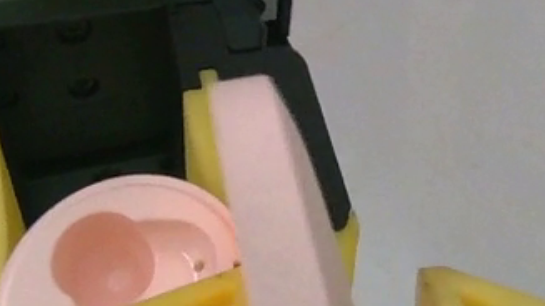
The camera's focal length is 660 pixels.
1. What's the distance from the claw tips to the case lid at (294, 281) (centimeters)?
Something like 3.3 centimeters.
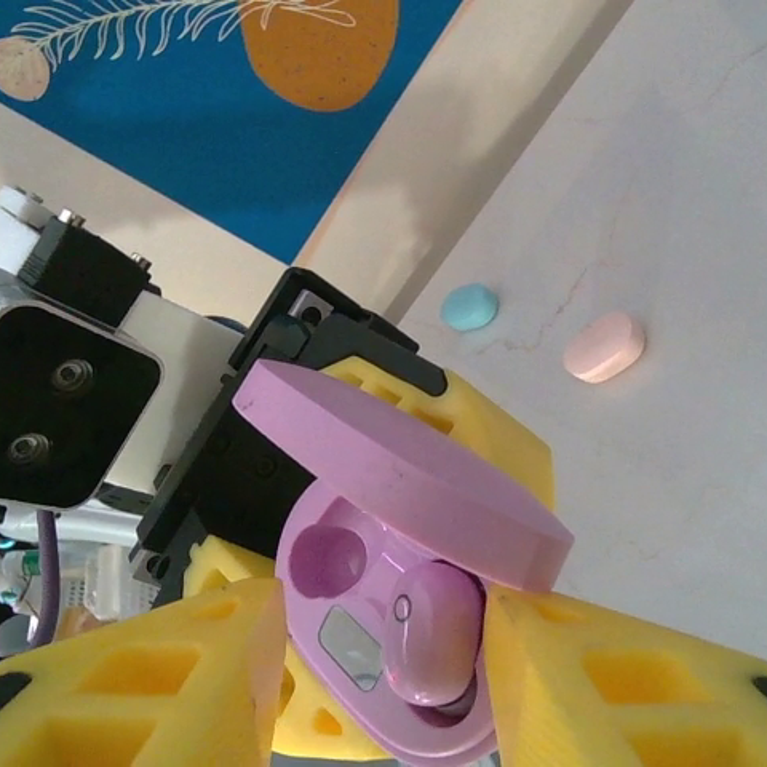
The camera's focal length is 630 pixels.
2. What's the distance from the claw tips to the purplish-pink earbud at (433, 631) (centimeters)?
Something like 0.8 centimeters.
